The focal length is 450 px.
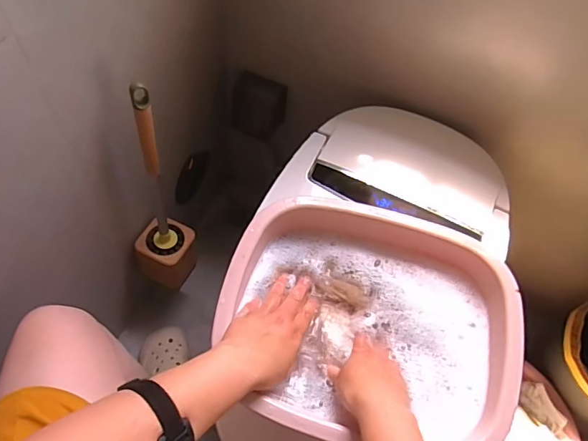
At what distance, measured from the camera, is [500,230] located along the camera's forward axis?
2.408 feet

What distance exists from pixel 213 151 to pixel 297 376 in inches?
26.60

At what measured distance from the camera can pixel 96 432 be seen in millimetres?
328

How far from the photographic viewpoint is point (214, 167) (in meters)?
1.09

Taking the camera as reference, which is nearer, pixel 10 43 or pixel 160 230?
pixel 10 43

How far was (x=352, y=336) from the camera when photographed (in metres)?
0.58

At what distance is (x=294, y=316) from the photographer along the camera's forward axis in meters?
0.56

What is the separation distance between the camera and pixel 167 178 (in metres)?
0.93

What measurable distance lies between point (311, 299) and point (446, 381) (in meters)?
0.19

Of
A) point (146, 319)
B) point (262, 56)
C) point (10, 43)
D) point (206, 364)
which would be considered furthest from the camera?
point (146, 319)

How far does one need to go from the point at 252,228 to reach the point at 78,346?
0.26 metres

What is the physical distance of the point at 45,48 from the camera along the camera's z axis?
51.7cm

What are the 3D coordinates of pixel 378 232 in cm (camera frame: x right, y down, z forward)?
(11.6, 1.6, 62.2)

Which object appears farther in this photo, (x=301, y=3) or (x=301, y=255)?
(x=301, y=3)

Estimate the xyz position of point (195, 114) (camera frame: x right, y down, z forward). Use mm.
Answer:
(-205, -222, 923)

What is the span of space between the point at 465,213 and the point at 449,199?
35 millimetres

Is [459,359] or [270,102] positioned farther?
[270,102]

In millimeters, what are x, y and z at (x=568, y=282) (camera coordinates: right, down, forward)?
(679, 154, 1142)

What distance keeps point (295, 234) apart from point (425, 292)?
19.1 centimetres

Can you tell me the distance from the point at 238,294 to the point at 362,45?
66.2 centimetres

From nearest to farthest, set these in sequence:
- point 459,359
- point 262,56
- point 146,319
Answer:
point 459,359 < point 262,56 < point 146,319

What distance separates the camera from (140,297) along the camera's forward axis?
1024 millimetres

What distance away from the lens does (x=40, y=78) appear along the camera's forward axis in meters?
0.53
